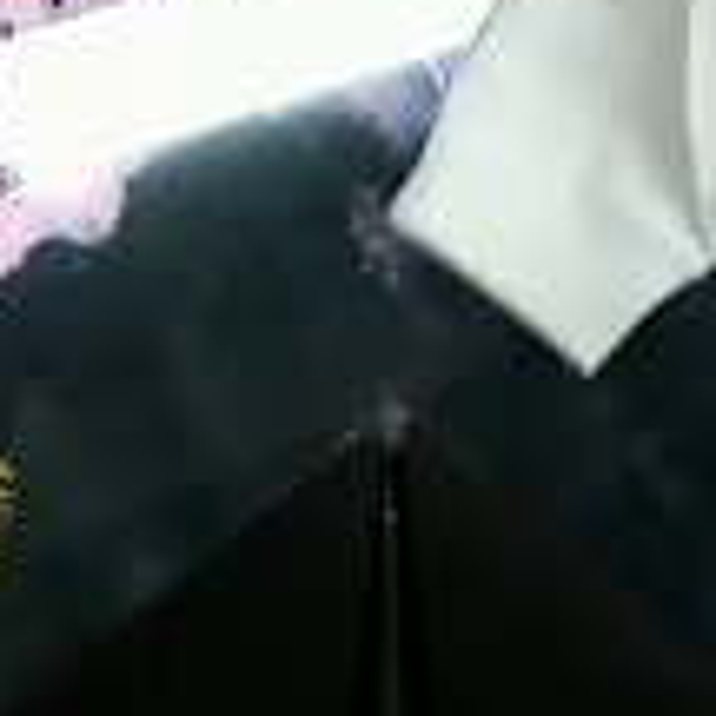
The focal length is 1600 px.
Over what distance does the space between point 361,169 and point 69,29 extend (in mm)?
112

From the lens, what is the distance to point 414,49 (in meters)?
0.563

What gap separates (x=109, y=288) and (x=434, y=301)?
0.360 ft

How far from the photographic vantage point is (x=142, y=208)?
53.6cm

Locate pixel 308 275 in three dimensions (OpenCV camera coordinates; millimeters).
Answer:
(-17, -28, 540)

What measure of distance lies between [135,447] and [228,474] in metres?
0.031

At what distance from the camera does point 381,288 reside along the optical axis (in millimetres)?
543

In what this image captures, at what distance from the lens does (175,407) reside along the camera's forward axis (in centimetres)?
52.4

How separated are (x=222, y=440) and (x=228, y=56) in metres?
0.135

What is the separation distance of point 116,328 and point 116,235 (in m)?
0.032

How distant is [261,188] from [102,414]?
0.309 ft

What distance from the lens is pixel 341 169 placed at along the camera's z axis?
54.9 centimetres

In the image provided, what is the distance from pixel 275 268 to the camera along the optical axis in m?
0.539

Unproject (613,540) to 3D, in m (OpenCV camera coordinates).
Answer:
(0.085, 0.061, 0.538)

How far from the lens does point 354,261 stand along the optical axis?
1.782 feet

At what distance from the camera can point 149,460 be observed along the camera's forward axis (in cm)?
51.9

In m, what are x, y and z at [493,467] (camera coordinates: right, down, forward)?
(0.045, 0.036, 0.536)

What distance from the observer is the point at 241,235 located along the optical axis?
1.769 ft
